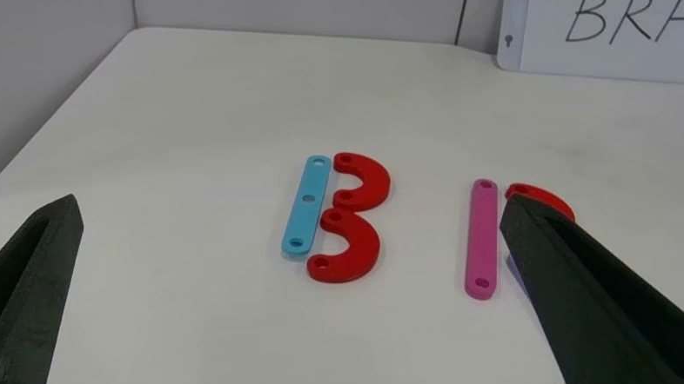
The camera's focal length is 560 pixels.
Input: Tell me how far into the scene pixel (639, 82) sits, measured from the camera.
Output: Around 0.654 metres.
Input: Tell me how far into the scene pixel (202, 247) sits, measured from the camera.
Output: Around 0.380 metres.
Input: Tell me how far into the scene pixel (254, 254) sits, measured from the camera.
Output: Around 0.378 metres.
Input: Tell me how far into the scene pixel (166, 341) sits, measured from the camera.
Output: Around 0.311 metres.
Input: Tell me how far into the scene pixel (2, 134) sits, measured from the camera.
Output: Around 0.459 metres.
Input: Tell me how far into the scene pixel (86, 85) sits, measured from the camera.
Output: Around 0.565 metres.
